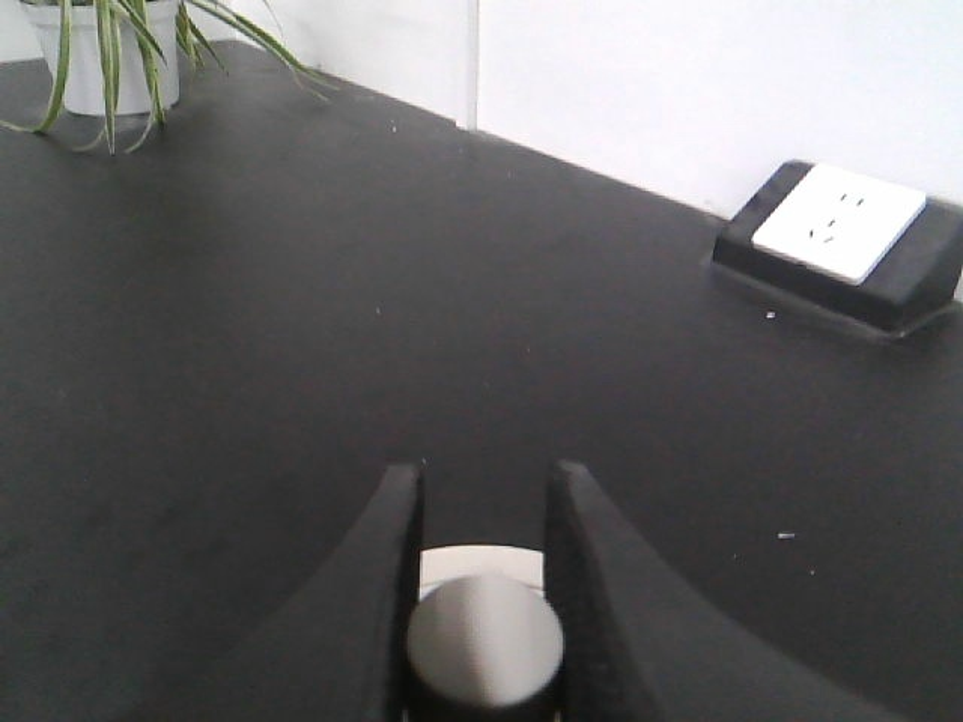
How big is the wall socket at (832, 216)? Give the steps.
True size ≈ 8.5 cm
Edge pixels: (785, 198), (895, 241)
Size in pixels = sqrt((895 - 785)^2 + (241 - 198)^2) = 118 px
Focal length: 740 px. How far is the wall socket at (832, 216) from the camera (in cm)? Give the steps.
Depth = focal length * true size / size in pixels = 740 * 8.5 / 118 = 53.3 cm
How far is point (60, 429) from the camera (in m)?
0.398
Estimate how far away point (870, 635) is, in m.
0.296
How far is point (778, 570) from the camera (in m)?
0.323
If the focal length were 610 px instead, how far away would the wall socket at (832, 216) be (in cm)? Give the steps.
Depth = focal length * true size / size in pixels = 610 * 8.5 / 118 = 43.9 cm
